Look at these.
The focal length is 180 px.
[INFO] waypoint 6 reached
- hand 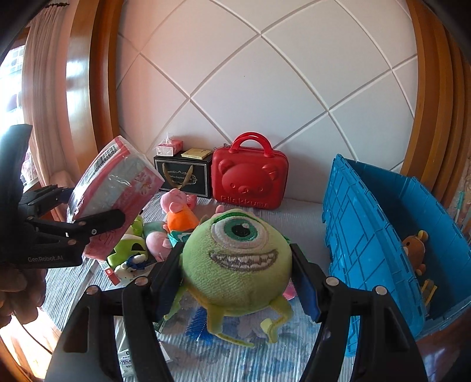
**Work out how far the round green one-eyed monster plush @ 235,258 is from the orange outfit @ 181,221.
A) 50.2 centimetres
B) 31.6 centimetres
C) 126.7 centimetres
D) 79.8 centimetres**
A

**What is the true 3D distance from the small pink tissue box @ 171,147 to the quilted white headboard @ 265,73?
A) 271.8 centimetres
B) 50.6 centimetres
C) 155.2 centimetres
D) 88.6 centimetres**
B

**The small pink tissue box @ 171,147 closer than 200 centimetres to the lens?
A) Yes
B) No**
A

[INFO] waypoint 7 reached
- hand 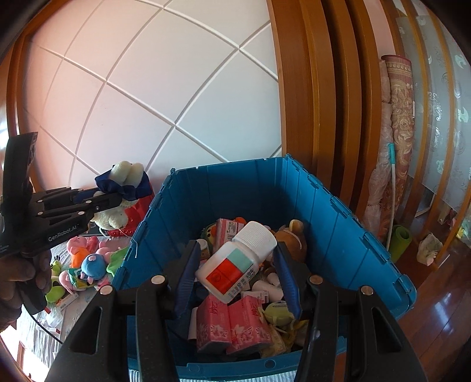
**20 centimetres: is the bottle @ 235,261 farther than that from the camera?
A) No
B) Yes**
A

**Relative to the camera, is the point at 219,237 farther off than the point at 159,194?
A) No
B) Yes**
B

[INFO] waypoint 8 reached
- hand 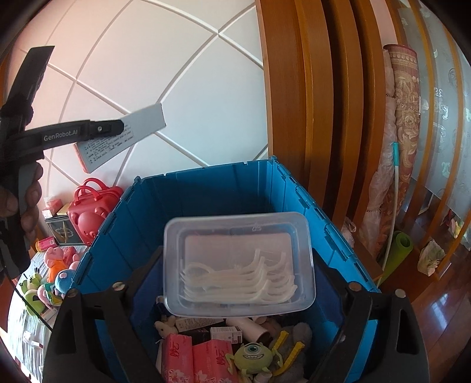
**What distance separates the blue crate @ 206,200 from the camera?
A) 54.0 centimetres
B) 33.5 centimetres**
A

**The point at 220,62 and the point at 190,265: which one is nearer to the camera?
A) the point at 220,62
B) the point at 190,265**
B

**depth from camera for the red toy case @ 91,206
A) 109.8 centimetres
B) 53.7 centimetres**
B

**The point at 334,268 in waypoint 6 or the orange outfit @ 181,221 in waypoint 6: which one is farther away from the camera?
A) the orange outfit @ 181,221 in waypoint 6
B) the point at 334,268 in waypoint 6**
A

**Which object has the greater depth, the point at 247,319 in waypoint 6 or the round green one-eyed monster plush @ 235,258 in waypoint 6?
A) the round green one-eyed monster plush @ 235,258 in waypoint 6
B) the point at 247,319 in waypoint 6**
B

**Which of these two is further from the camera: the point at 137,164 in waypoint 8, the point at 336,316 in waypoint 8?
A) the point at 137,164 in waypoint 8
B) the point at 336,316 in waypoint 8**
A

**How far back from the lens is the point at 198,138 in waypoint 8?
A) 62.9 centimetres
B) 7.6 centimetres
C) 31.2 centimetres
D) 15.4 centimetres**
A

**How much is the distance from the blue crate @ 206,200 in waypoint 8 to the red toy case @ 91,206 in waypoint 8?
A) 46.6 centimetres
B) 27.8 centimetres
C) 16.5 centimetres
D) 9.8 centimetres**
A

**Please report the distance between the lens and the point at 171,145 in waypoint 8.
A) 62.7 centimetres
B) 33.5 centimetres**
A

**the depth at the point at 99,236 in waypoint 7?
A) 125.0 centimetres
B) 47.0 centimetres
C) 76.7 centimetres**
C

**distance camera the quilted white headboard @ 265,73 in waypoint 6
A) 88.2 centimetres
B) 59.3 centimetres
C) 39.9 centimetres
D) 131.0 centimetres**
B

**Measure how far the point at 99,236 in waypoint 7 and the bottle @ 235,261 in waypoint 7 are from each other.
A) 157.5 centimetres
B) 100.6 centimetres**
B

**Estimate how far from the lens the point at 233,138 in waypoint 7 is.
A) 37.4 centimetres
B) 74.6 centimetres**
B

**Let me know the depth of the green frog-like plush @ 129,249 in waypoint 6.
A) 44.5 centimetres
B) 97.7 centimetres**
A

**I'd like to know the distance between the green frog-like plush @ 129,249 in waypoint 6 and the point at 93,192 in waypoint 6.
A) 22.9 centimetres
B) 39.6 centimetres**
B

